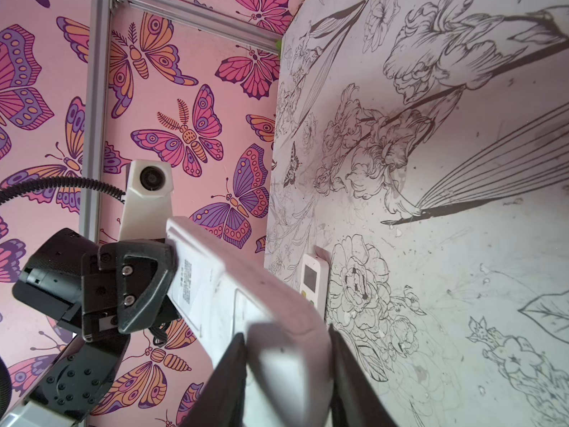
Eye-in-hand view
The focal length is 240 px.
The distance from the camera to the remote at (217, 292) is 11.5 cm.
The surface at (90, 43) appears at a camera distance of 49.4 cm.
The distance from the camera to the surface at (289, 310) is 8.5 cm.
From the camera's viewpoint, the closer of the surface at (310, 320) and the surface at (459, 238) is the surface at (310, 320).
